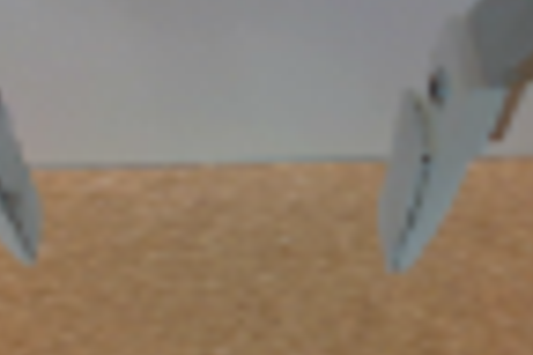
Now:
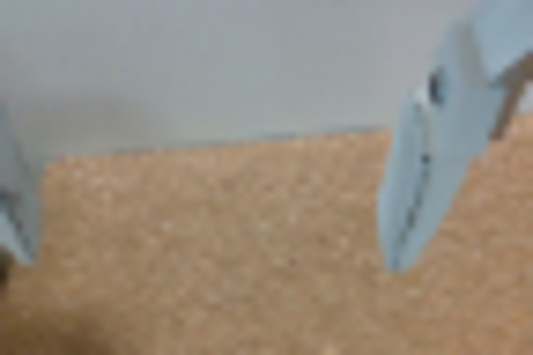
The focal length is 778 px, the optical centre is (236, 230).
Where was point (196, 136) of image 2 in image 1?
out of view
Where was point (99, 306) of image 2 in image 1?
out of view
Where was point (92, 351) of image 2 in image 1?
out of view
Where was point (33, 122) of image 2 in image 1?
out of view
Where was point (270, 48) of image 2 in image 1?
out of view
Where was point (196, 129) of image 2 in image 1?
out of view
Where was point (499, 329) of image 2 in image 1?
out of view
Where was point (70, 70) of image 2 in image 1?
out of view
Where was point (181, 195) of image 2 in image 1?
out of view
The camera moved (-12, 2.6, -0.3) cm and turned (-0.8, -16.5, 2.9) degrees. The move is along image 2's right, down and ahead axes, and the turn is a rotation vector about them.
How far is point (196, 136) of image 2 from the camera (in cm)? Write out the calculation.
In image 1: out of view, so can't triangulate
Estimated depth ≈ 52.0 cm
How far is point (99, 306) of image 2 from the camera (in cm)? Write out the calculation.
In image 1: out of view, so can't triangulate
Estimated depth ≈ 44.5 cm
